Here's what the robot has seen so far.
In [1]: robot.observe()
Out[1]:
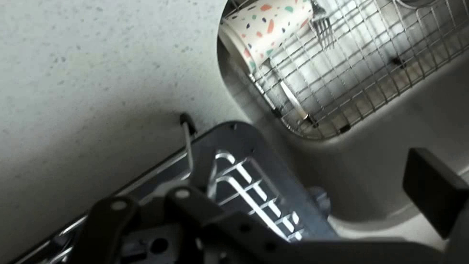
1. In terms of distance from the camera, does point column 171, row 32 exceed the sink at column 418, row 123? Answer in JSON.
{"value": false}
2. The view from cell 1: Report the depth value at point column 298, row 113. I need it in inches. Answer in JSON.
{"value_in": 24.9}
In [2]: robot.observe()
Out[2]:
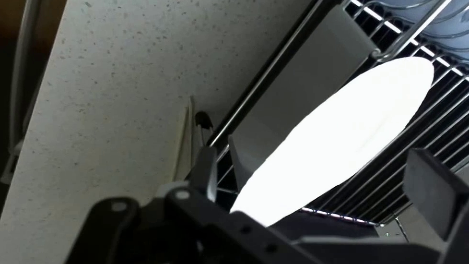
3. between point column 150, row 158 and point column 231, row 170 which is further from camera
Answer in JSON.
{"value": "point column 150, row 158"}
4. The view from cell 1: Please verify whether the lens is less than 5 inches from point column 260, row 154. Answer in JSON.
{"value": false}
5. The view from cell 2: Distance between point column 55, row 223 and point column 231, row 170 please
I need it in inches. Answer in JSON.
{"value_in": 12.6}
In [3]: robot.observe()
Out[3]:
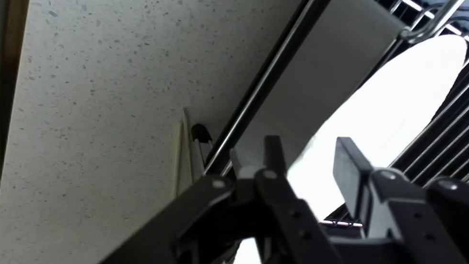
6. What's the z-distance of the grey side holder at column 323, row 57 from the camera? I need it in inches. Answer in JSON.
{"value_in": 8.3}
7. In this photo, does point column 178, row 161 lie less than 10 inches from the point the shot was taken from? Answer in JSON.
{"value": false}
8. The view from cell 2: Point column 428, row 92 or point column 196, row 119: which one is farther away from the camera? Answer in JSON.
{"value": "point column 196, row 119"}
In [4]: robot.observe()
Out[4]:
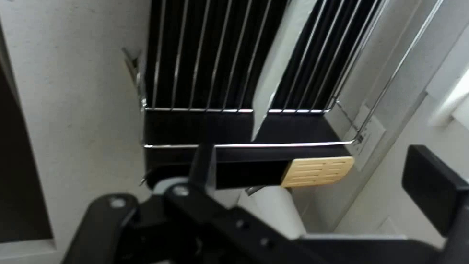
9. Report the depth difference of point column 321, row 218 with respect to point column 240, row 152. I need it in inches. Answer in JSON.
{"value_in": 18.2}
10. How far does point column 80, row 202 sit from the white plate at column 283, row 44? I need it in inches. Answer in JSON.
{"value_in": 23.7}
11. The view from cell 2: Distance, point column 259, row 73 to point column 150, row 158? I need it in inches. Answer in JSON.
{"value_in": 8.2}
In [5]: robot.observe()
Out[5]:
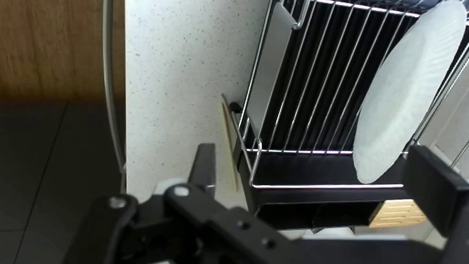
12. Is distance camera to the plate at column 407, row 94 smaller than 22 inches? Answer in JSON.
{"value": true}
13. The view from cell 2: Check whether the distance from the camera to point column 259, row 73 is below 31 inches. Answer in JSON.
{"value": true}
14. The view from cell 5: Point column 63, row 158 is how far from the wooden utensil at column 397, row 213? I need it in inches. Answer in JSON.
{"value_in": 41.1}
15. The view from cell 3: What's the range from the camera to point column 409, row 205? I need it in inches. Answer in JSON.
{"value_in": 3.9}
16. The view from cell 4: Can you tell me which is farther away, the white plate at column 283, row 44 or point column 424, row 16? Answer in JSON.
{"value": "point column 424, row 16"}
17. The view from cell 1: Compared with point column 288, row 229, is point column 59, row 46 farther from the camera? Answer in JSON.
{"value": false}
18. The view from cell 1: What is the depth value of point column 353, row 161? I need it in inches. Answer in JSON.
{"value_in": 24.5}
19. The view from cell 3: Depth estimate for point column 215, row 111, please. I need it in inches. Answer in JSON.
{"value_in": 14.6}
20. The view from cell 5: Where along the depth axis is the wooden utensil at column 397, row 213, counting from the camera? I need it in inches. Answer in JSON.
{"value_in": 20.8}
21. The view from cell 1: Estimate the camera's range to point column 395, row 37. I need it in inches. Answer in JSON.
{"value_in": 23.7}
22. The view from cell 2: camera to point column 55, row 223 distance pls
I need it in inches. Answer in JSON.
{"value_in": 20.7}
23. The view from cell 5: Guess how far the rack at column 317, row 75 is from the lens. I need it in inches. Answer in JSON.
{"value_in": 18.4}
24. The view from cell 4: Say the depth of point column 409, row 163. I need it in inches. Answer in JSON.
{"value_in": 6.1}
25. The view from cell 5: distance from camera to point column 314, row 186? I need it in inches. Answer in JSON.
{"value_in": 19.3}
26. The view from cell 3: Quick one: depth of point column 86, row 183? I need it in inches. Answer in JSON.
{"value_in": 15.7}
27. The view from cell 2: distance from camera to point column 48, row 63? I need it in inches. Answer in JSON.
{"value_in": 13.8}
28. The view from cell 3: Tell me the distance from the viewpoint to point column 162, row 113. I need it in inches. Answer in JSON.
{"value_in": 14.1}
